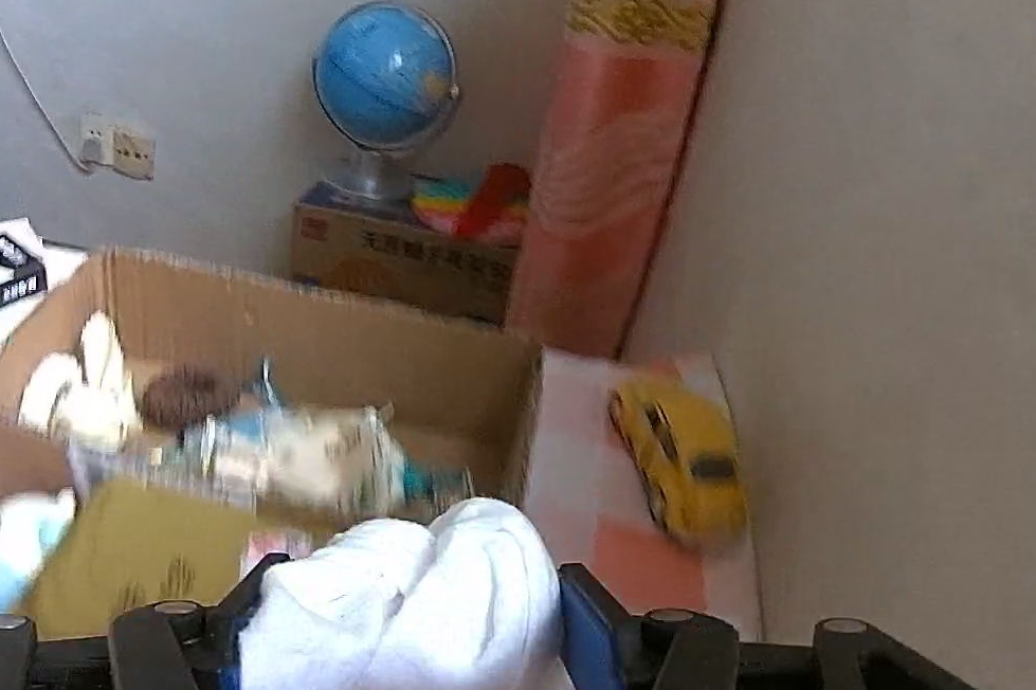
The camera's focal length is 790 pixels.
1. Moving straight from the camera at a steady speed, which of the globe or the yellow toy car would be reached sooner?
the yellow toy car
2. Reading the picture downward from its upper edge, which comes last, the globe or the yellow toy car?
the yellow toy car
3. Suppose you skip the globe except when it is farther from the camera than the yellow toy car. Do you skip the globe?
no
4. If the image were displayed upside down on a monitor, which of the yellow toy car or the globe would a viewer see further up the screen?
the yellow toy car
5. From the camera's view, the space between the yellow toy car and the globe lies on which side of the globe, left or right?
right
